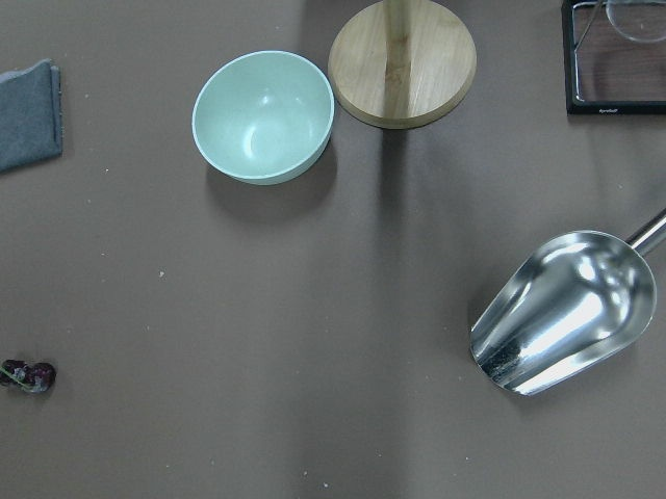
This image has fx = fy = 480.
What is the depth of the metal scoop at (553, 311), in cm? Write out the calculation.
Physical size ~ 15.2 cm
Edges: (473, 353), (646, 263)
Apparent size = sqrt((646 - 473)**2 + (353 - 263)**2) = 195 px
Distance = focal length * physical size / apparent size = 480 * 15.2 / 195 = 37.4 cm
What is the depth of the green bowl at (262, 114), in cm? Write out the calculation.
Physical size ~ 13.2 cm
Edges: (193, 117), (333, 117)
Apparent size = 333 - 193 = 140 px
Distance = focal length * physical size / apparent size = 480 * 13.2 / 140 = 45.3 cm
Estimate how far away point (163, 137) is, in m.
0.519
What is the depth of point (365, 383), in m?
0.420
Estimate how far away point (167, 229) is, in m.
0.488
